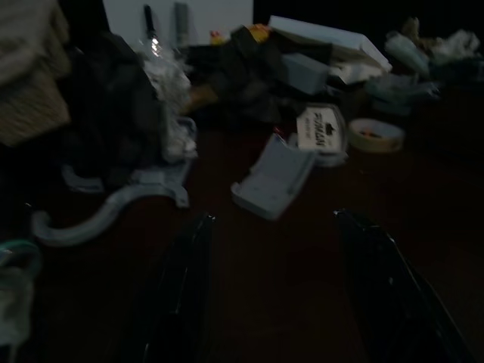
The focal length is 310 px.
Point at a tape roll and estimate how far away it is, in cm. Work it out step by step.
Location: (376, 134)
Edge pixels: (349, 133), (404, 138)
Size in pixels = sqrt((404 - 349)^2 + (138 - 133)^2) = 55 px
Actual size ≈ 5.9 cm
Depth = focal length * actual size / size in pixels = 310 * 5.9 / 55 = 33.3 cm
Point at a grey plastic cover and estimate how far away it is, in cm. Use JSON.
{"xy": [274, 181], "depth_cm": 28.9}
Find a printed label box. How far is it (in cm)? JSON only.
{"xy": [318, 128], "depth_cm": 36.1}
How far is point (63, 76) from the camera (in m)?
0.277
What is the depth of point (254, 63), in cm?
34.6
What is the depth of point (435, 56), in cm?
35.2
